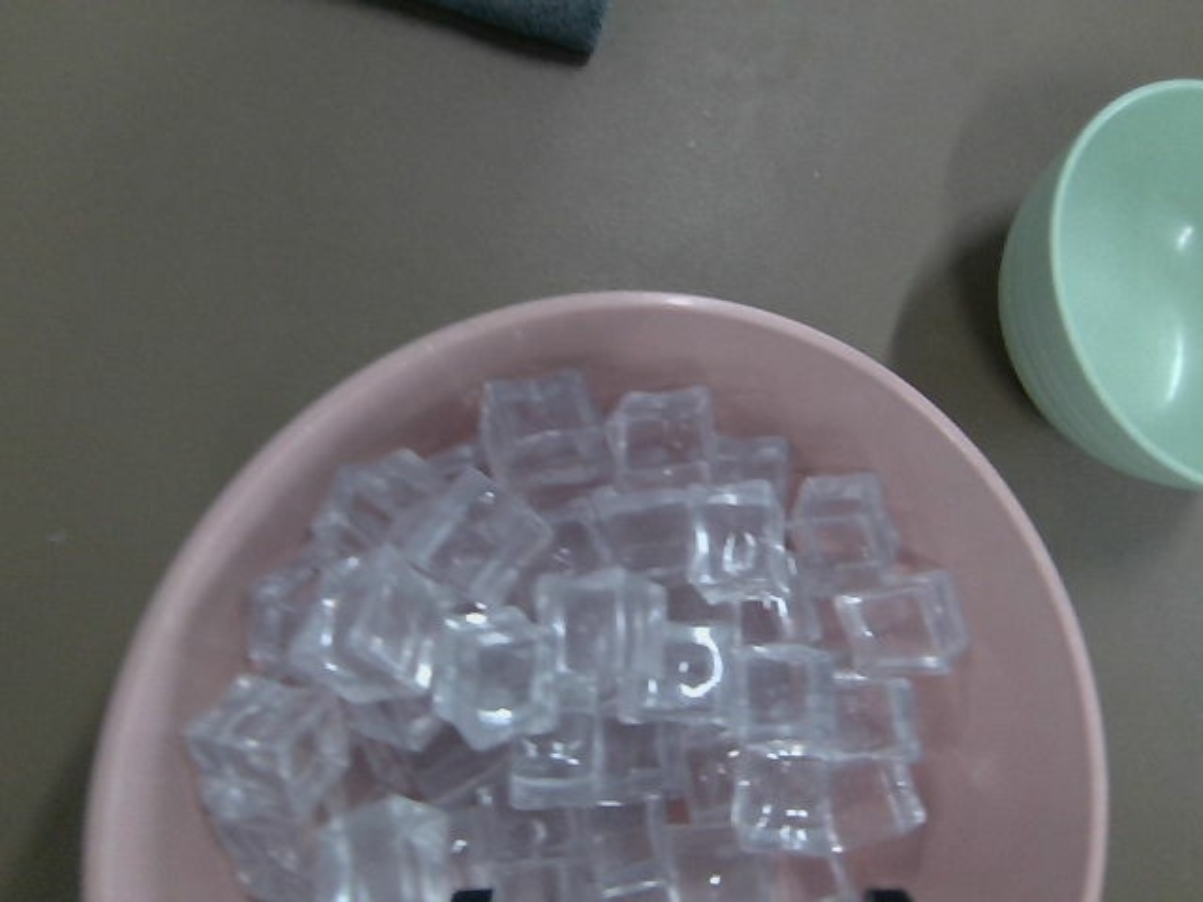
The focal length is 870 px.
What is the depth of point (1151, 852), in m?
0.30
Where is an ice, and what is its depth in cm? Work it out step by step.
Location: (662, 431)
Edges: (610, 442), (715, 435)
Size in pixels = √((715 - 610)² + (442 - 435)²) = 105 px
Real size ≈ 2.6 cm
Depth = focal length × real size / size in pixels = 870 × 2.6 / 105 = 21.5 cm
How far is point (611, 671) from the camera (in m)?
0.19
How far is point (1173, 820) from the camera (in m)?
0.30
